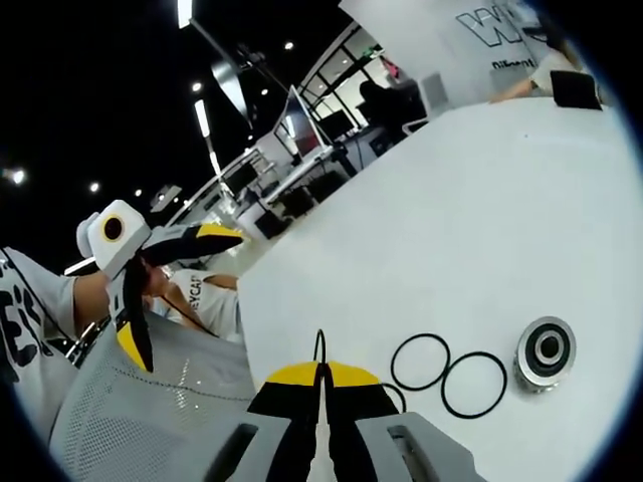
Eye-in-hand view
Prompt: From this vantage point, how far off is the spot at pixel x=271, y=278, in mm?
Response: Close to 399 millimeters.

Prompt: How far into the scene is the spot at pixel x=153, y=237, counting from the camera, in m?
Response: Depth: 0.187 meters.

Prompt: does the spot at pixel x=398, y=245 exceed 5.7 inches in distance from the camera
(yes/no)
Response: yes

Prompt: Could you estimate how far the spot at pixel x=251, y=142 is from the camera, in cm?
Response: Maybe 412.8 centimeters.

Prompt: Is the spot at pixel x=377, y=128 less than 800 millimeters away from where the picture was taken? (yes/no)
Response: no

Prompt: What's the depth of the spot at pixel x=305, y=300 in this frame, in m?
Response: The depth is 0.272 meters.

